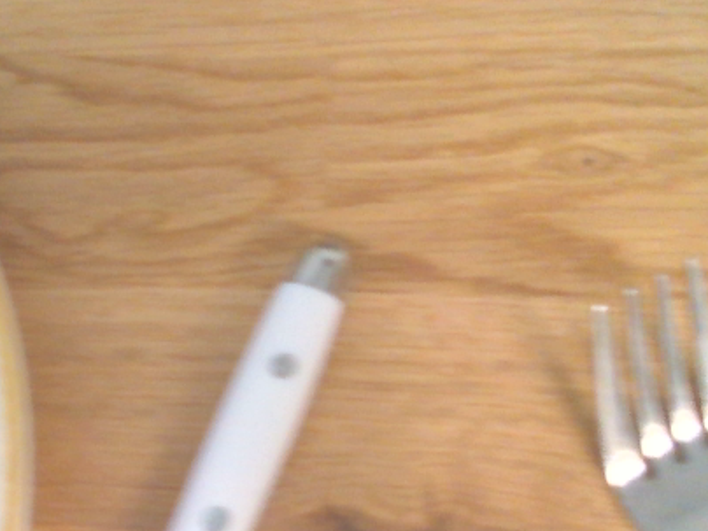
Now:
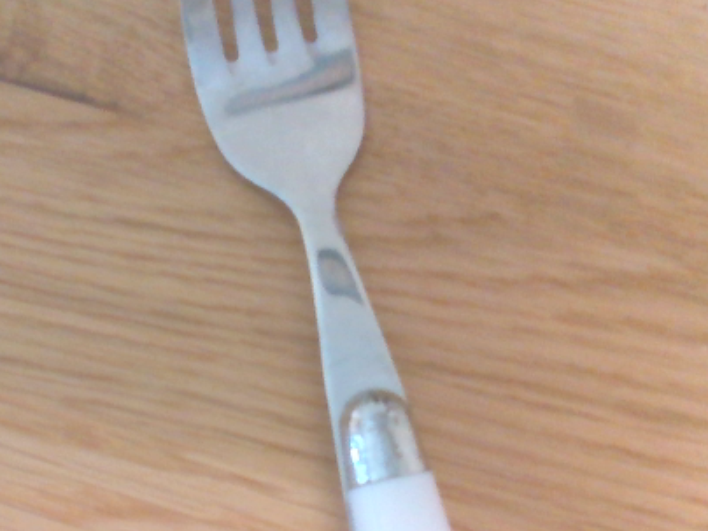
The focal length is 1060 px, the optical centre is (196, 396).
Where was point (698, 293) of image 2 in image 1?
out of view
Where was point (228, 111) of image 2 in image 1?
[658, 524]
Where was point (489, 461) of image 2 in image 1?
out of view
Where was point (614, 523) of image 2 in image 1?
out of view
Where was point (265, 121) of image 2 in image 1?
[693, 528]
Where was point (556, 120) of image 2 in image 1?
out of view
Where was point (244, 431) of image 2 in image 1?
out of view
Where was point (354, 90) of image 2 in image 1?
out of view
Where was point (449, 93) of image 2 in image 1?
out of view
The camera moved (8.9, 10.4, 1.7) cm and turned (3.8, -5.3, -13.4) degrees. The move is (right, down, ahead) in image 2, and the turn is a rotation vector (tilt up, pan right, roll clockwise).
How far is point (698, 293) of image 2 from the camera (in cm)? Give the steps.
Same point in image 1: out of view, so can't triangulate
Estimated depth ≈ 16.6 cm
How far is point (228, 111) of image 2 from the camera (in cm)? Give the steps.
Same point in image 1: (658, 524)
Lens distortion: small
Without the rotation = (658, 524) rotated by (-3.8, 5.3, 13.4) degrees = (732, 725)
Shift in y = 725 − 111 = 614 px
Pixels from centre = 725 − 396 = 329 px
Depth = (focal length × move down − pixels from centre × move ahead) ÷ shift = (1060 × 10.4 − 329 × 1.7) ÷ 614 = (11024 − 559.3) ÷ 614 = 10464.7 ÷ 614 = 17.0 cm
